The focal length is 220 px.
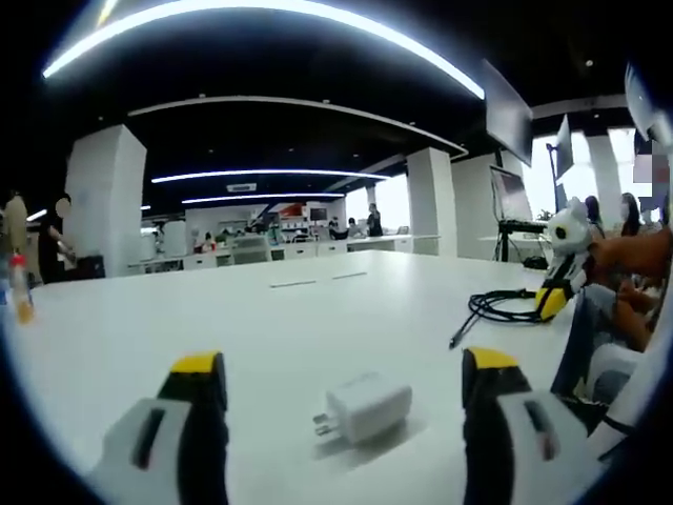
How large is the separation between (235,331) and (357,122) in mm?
3875

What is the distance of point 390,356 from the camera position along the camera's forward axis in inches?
8.45

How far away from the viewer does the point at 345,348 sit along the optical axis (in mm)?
240

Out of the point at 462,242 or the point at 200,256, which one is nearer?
the point at 200,256

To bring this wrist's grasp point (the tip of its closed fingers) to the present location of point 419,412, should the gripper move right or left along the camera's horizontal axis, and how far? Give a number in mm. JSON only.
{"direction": "right", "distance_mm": 60}

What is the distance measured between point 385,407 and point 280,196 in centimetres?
622.1

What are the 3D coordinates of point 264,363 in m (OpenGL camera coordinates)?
(-0.082, -0.120, -0.207)

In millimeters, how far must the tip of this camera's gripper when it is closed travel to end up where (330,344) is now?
141

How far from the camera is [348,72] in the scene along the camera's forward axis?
2.05 meters

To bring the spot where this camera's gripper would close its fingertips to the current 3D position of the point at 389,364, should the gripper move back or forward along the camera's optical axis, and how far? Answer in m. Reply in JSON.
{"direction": "forward", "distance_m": 0.074}

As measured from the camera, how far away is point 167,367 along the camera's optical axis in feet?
0.54

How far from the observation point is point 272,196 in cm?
580.0

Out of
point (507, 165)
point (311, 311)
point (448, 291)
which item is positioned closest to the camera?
point (311, 311)

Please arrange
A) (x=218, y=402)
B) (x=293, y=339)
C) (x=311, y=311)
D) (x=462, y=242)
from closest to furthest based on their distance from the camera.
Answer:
(x=218, y=402) → (x=293, y=339) → (x=311, y=311) → (x=462, y=242)

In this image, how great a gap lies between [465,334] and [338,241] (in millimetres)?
3087

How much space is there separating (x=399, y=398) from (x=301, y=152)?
480.8 centimetres

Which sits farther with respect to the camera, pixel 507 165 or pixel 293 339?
pixel 507 165

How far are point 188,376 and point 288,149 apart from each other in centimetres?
467.5

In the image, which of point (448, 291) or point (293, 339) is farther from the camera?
point (448, 291)

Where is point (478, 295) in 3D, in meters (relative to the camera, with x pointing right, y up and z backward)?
(0.261, -0.081, -0.356)

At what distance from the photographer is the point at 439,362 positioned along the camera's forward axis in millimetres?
188

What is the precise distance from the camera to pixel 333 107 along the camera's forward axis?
103.32 inches

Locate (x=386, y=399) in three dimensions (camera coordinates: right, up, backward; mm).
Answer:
(25, -82, -102)

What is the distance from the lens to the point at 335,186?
20.153 ft

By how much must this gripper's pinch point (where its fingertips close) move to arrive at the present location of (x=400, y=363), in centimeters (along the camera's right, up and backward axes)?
(6.2, -6.1, -7.3)

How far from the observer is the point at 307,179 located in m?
5.75

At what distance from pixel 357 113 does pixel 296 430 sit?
11.558 feet
